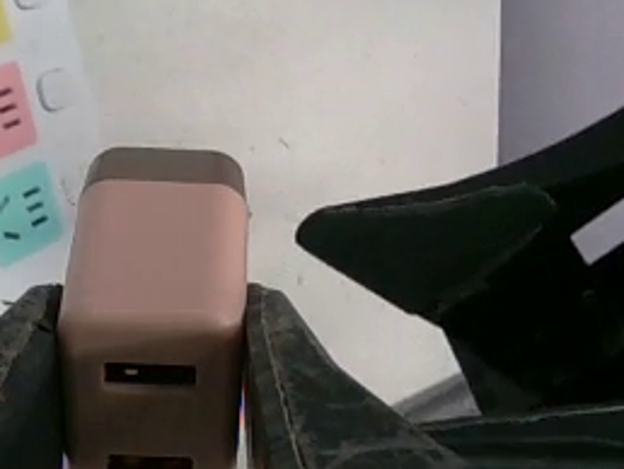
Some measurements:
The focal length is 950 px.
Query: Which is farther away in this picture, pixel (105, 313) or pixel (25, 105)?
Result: pixel (25, 105)
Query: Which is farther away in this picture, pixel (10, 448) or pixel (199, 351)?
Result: pixel (199, 351)
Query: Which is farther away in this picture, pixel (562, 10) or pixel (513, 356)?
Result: pixel (562, 10)
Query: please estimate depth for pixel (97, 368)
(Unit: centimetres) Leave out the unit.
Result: 10.4
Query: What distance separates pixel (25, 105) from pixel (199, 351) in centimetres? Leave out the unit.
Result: 27.9
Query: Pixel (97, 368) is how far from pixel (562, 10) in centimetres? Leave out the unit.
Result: 67.2
